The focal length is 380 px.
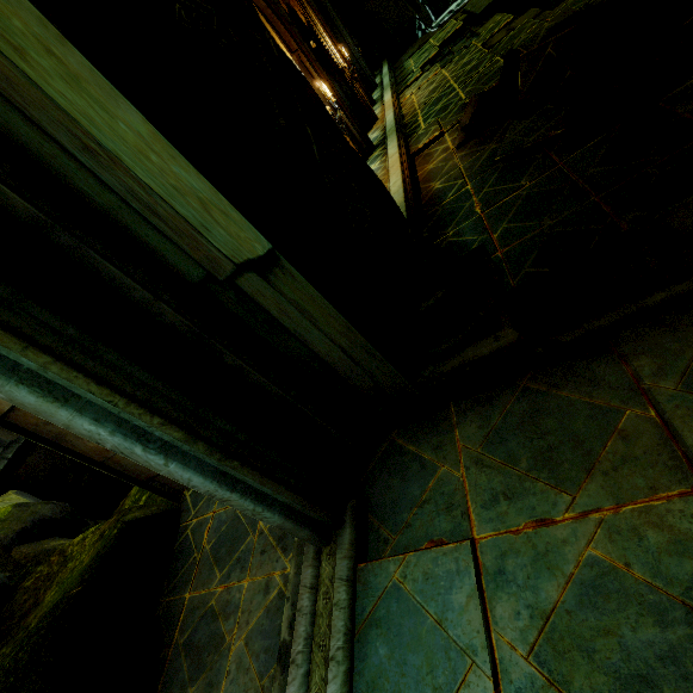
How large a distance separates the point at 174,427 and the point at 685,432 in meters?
2.54

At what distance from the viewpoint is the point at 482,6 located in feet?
45.2

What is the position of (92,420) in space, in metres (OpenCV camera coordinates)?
(-1.21, 0.36, 1.85)

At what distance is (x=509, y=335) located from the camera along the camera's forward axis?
2411 millimetres

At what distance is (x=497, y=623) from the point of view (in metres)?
1.82

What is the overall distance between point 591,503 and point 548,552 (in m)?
0.33

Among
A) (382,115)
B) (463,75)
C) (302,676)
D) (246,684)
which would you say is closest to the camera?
(302,676)

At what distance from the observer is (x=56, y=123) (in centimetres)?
172

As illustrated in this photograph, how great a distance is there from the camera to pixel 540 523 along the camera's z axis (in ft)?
6.46

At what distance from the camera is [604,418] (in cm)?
209

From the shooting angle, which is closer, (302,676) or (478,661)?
(478,661)

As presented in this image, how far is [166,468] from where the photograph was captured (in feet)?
6.77

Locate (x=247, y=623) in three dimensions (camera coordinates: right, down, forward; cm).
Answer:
(-92, 258, 350)

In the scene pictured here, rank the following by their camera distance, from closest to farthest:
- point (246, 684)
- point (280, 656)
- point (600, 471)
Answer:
point (600, 471) → point (280, 656) → point (246, 684)

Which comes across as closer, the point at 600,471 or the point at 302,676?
the point at 600,471

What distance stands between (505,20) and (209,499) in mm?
14954

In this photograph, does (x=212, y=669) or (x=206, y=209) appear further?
(x=212, y=669)

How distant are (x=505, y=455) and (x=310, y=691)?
5.89ft

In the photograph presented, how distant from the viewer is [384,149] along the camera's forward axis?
10451 mm

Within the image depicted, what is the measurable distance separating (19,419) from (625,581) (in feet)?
20.4

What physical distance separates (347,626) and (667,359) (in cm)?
237

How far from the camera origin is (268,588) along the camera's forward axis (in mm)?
3586

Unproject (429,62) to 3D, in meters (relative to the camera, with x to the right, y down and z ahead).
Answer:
(3.28, -11.04, 15.18)
